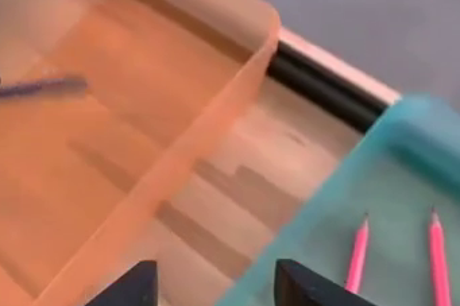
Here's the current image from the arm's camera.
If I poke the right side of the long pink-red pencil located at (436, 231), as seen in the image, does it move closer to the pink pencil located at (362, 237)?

yes

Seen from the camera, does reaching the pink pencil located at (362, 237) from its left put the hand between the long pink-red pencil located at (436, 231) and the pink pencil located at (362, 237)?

no

